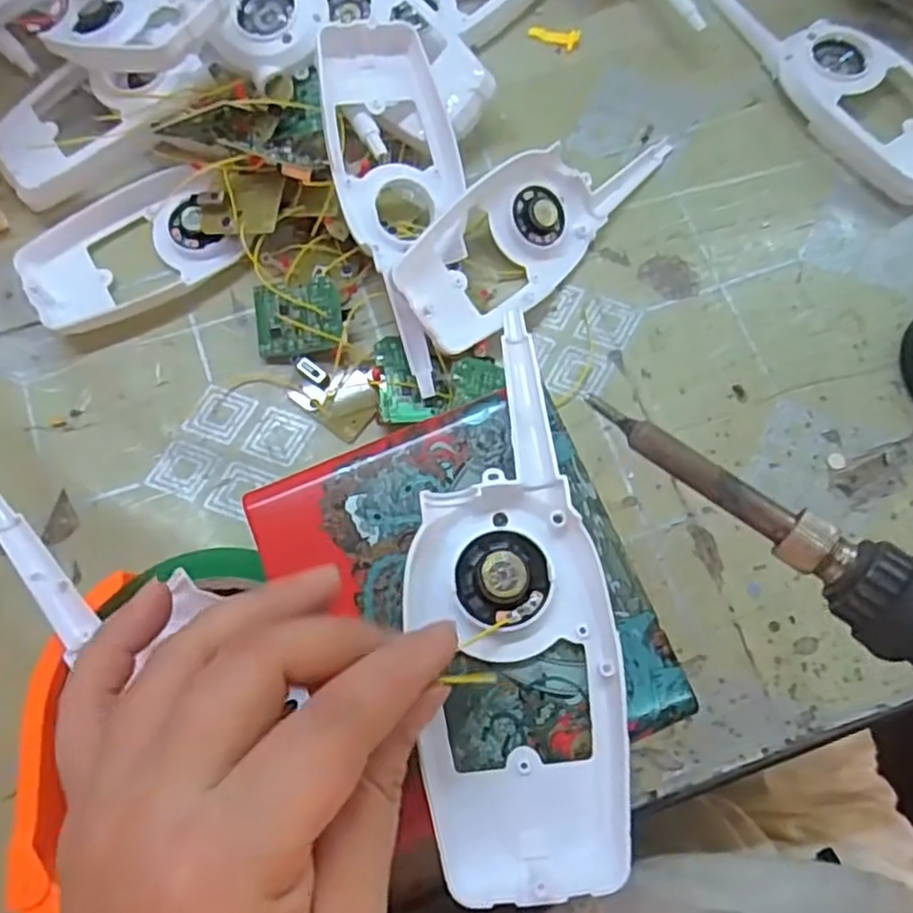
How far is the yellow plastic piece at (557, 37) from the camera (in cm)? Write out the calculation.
Edges: (527, 33), (580, 38)
Physical span ≈ 2.9 cm
Span in pixels = √((580 - 527)² + (38 - 33)²) = 53 px
Focal length ≈ 710 px
Depth = focal length · physical span / span in pixels = 710 · 2.9 / 53 = 38.8 cm
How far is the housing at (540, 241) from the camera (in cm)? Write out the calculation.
Edges: (446, 354), (662, 140)
Physical span ≈ 14.5 cm
Span in pixels = √((662 - 446)² + (354 - 140)²) = 304 px
Depth = focal length · physical span / span in pixels = 710 · 14.5 / 304 = 33.9 cm
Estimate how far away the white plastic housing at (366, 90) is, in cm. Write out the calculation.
Edges: (350, 23), (432, 396)
Physical span ≈ 17.8 cm
Span in pixels = √((432 - 350)² + (396 - 23)²) = 382 px
Depth = focal length · physical span / span in pixels = 710 · 17.8 / 382 = 33.1 cm
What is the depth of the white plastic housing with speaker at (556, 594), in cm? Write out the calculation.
Edges: (505, 313), (579, 896)
Physical span ≈ 17.5 cm
Span in pixels = √((579 - 505)² + (896 - 313)²) = 588 px
Depth = focal length · physical span / span in pixels = 710 · 17.5 / 588 = 21.1 cm
